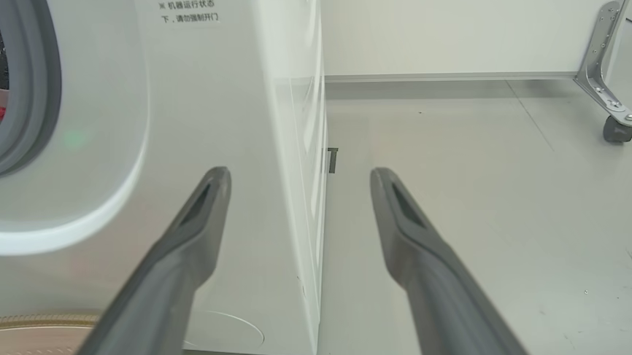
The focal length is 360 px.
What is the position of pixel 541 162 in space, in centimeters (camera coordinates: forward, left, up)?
(69.6, -41.6, 2.9)

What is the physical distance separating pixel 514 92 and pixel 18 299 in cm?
100.7

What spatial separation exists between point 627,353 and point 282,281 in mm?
424

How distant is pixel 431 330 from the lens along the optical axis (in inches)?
2.78

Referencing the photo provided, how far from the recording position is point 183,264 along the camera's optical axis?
0.232 feet

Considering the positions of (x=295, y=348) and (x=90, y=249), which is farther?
(x=295, y=348)

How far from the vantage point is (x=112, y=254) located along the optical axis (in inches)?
11.42

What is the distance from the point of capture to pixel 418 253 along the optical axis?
7.8 cm

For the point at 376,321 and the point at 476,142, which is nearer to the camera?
the point at 376,321

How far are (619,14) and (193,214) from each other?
959 millimetres

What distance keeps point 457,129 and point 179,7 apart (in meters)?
0.722

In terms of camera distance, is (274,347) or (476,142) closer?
(274,347)

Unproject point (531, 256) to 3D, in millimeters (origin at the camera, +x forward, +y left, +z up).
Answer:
(547, -306, -111)

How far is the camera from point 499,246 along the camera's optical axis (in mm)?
560

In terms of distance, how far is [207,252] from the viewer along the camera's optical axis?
0.264ft

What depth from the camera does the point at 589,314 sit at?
0.481 meters

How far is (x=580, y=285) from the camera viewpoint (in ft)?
1.675

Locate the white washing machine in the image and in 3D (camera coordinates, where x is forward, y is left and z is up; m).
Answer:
(228, 66), at (0.171, 0.044, 0.055)
